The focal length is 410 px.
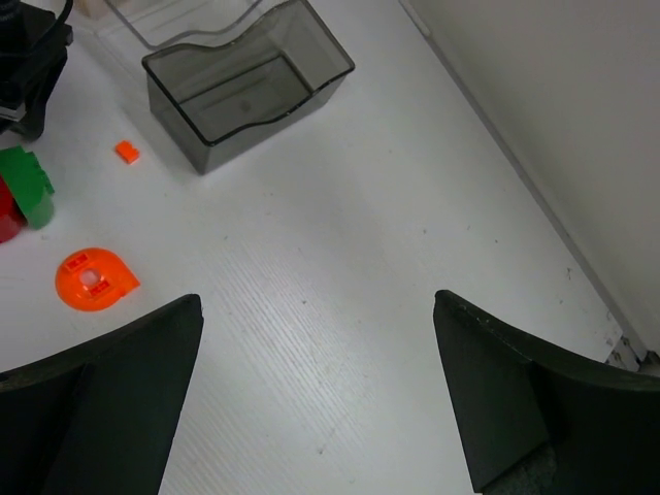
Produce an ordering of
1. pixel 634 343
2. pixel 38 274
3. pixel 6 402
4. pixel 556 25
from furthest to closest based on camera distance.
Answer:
pixel 634 343
pixel 556 25
pixel 38 274
pixel 6 402

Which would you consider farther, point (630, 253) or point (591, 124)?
point (630, 253)

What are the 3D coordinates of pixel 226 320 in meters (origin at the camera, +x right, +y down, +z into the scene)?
(-0.086, 0.056, 0.330)

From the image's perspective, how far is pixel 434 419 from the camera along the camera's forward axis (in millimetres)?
381

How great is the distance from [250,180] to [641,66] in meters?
0.380

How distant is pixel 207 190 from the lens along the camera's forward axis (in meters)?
0.350

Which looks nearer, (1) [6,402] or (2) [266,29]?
(1) [6,402]

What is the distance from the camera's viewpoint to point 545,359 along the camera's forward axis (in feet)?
0.274

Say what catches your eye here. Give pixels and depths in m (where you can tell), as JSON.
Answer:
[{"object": "smoky grey container", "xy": [249, 93], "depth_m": 0.386}, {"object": "clear container", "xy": [187, 15]}]

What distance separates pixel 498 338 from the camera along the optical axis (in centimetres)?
9.6

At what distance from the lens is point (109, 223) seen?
314 millimetres

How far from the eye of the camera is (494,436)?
3.74 inches

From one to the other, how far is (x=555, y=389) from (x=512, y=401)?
19 millimetres

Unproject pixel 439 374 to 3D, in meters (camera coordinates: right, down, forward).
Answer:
(0.104, 0.121, 0.394)

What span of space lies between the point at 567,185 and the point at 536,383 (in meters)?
0.502

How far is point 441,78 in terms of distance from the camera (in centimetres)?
49.3

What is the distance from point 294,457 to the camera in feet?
1.066

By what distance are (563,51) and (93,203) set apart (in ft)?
1.539
